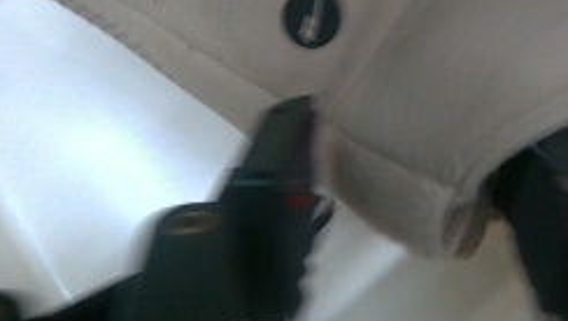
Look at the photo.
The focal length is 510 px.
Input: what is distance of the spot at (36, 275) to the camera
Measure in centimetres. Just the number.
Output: 18.6
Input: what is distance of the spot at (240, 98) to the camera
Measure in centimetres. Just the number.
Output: 12.4
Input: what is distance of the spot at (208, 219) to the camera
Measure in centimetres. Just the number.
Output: 7.2
